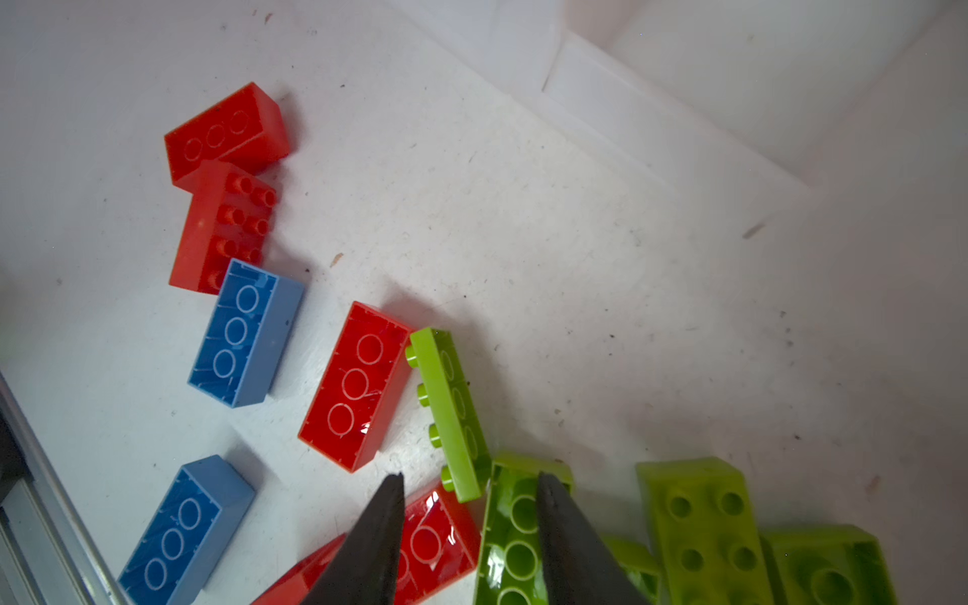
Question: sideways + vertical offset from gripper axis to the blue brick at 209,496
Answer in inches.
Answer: 4.7 inches left, 2.5 inches down

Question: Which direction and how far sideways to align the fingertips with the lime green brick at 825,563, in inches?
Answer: 5.0 inches right

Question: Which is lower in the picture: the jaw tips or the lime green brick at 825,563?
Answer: the lime green brick at 825,563

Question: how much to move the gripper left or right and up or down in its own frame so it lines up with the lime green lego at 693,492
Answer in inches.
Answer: 3.3 inches right, 1.0 inches down

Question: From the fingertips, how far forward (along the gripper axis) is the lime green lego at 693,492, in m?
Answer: 0.017 meters

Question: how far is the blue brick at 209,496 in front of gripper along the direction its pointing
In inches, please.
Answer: 1.7 inches

